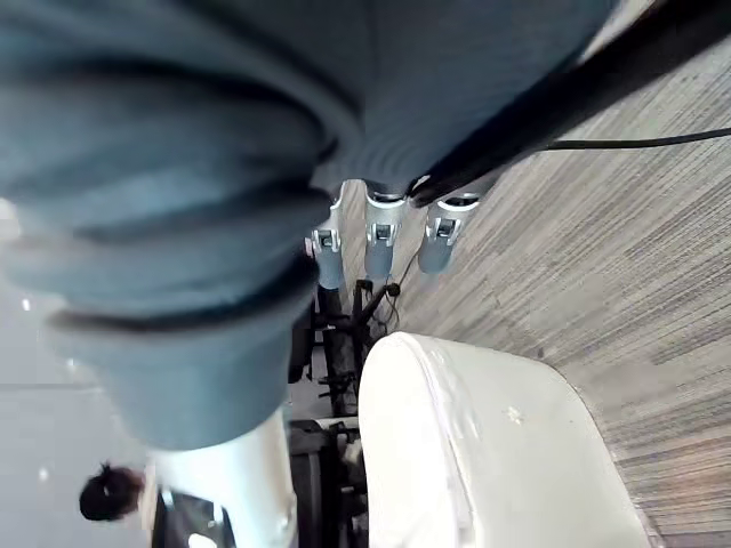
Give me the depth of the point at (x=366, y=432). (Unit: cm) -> I'd say 85.4 centimeters.
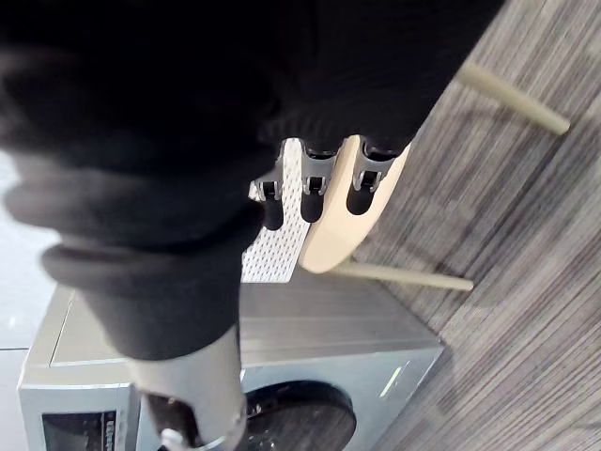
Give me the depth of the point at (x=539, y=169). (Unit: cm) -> I'd say 56.2 centimeters.
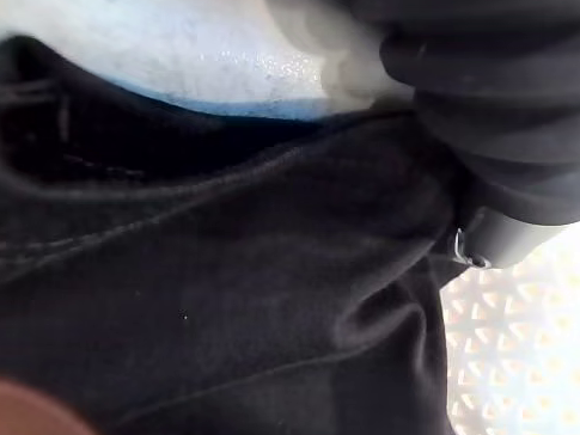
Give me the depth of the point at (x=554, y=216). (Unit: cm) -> I'd say 8.0 centimeters.
